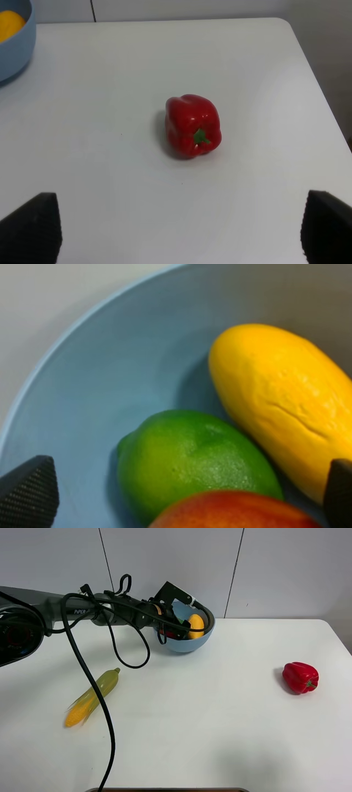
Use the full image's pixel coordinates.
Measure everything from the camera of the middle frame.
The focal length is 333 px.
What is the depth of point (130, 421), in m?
0.193
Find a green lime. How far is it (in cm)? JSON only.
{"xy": [193, 456], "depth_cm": 15.0}
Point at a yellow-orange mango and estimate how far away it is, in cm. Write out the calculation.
Location: (280, 401)
Edges: (253, 436), (332, 361)
Apparent size = √((332 - 253)² + (436 - 361)²) = 109 px
Physical size ≈ 5.4 cm
Distance = focal length · physical size / apparent size = 333 · 5.4 / 109 = 16.5 cm
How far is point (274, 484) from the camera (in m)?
0.157
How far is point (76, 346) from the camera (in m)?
0.165
